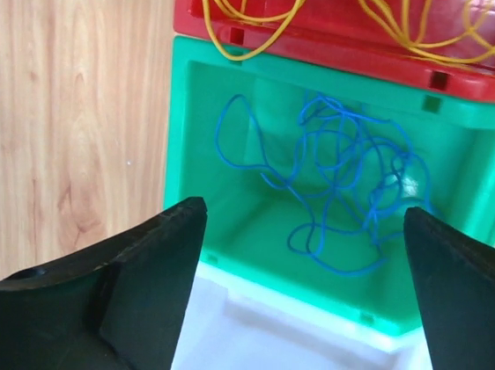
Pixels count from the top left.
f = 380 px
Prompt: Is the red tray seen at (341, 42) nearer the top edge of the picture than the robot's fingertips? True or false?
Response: true

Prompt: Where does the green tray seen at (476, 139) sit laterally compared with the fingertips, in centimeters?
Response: right: 9.6 centimeters

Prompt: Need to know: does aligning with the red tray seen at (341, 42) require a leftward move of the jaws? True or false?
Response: false

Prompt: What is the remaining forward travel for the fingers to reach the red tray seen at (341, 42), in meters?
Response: 0.063 meters

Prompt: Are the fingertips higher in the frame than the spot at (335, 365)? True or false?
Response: true

